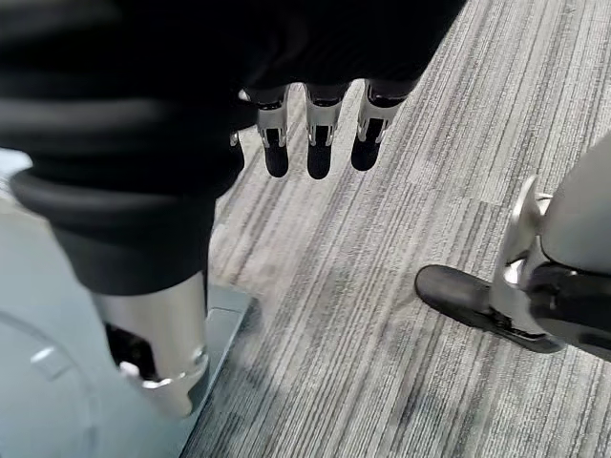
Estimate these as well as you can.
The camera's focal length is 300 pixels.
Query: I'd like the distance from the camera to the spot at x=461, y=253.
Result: approx. 48.3 cm
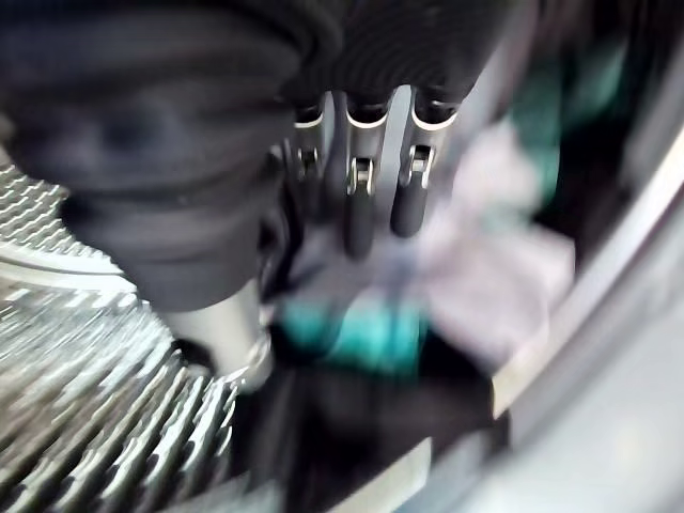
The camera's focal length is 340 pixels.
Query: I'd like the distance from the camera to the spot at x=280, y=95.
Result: approx. 6.0 cm
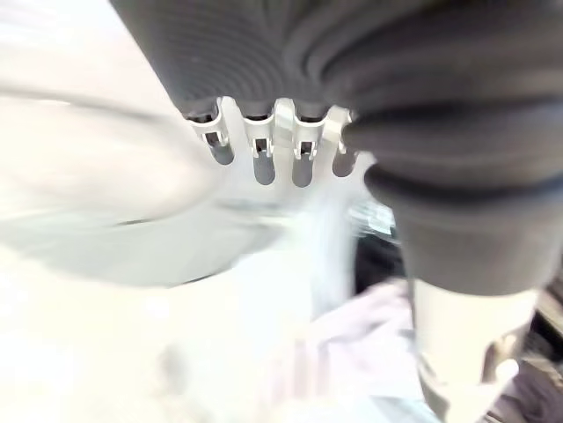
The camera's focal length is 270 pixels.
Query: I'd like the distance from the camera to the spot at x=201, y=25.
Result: approx. 6.0 cm
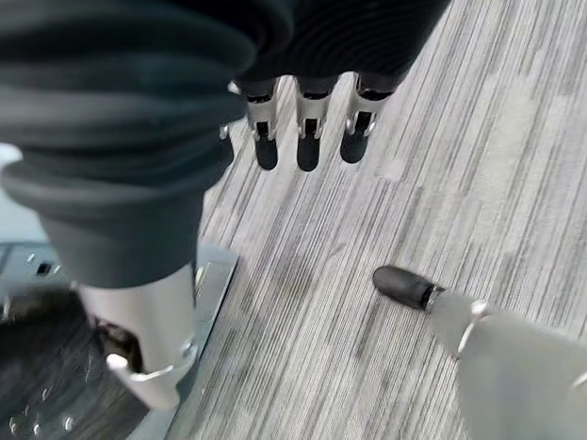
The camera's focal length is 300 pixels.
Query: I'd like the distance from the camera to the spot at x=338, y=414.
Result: approx. 59.2 cm
